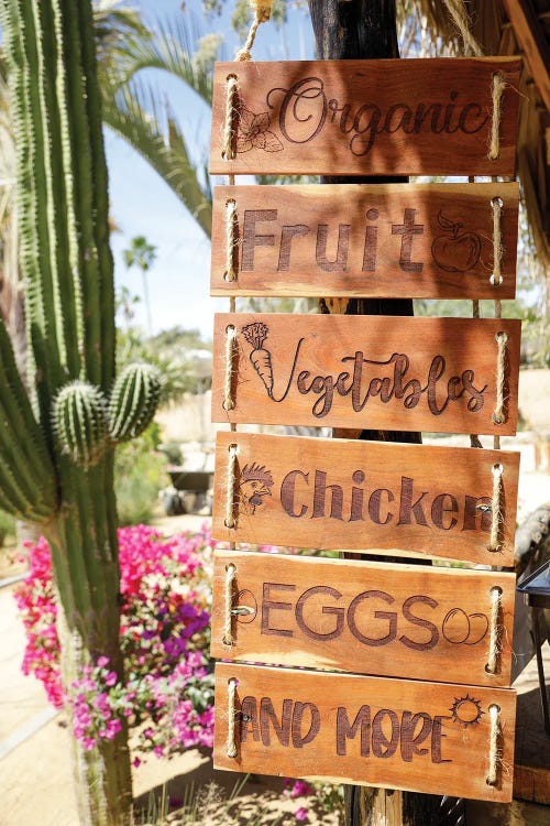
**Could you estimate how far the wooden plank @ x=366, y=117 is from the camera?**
1.36 m

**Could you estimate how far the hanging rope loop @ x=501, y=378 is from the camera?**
1.31 m

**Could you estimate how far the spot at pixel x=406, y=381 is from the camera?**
1.34 m

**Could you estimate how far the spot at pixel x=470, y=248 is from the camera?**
1.33 m

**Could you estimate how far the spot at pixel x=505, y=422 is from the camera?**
1.31 m

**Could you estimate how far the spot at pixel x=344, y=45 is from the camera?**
1.49 m

